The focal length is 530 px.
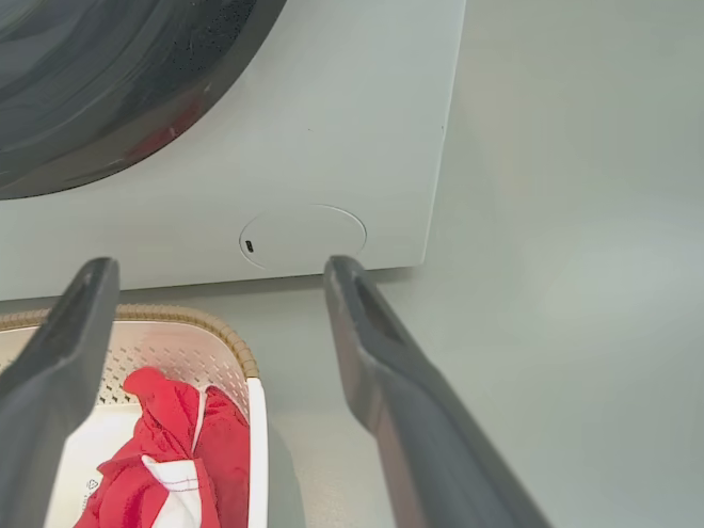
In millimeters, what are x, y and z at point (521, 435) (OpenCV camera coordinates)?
(134, 140, 463)

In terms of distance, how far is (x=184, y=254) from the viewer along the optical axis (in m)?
0.467

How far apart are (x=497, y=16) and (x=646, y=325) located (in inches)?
20.99

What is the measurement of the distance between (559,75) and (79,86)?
64.4cm

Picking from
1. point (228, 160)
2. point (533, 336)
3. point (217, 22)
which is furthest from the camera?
point (533, 336)

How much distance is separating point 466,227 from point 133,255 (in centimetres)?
34.9

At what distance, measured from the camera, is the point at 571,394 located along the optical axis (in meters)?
0.486

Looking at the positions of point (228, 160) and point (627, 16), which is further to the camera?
point (627, 16)

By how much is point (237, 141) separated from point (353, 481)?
0.287m

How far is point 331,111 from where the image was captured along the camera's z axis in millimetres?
363

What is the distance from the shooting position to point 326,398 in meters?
0.482

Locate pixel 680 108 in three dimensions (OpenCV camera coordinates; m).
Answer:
(0.379, -0.184, 0.698)

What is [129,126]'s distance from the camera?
1.009 feet

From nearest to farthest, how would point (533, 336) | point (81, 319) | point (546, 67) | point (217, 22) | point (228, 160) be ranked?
point (81, 319)
point (217, 22)
point (228, 160)
point (533, 336)
point (546, 67)

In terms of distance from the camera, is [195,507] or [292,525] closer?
[195,507]

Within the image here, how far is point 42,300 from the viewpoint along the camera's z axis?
1.704 feet

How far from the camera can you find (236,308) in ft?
1.773

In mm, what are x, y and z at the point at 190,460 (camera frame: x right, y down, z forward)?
(-110, 135, 345)

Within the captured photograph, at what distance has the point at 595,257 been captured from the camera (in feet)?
1.874

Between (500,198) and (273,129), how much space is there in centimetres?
33.3

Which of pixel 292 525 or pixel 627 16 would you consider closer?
pixel 292 525

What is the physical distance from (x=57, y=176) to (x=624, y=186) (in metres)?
0.569

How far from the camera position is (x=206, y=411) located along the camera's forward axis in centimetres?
38.9
